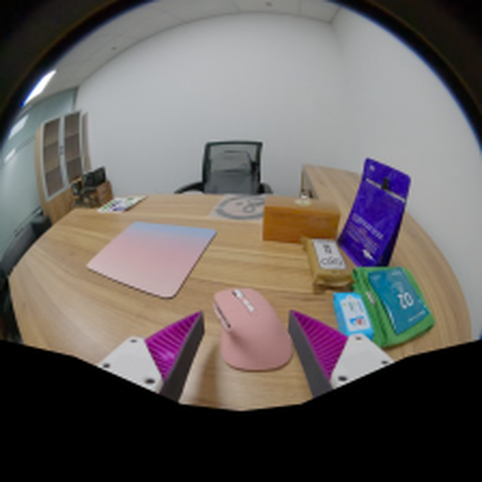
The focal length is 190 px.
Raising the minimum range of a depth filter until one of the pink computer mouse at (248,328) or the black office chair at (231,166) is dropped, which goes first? The pink computer mouse
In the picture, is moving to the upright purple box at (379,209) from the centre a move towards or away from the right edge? Towards
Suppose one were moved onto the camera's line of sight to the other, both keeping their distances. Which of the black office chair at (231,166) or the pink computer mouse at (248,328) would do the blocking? The pink computer mouse
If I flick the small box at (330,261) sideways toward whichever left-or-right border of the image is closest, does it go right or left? Right
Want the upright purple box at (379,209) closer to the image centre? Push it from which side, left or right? Right
